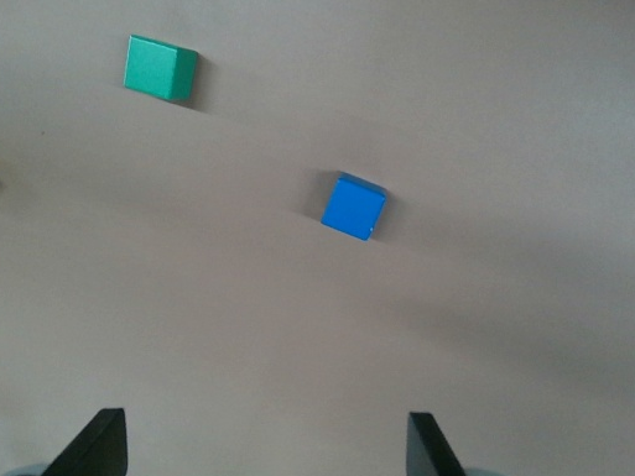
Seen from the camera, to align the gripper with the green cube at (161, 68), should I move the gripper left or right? left
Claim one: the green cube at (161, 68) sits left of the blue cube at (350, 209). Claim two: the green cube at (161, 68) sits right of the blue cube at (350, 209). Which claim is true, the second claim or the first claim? the first claim
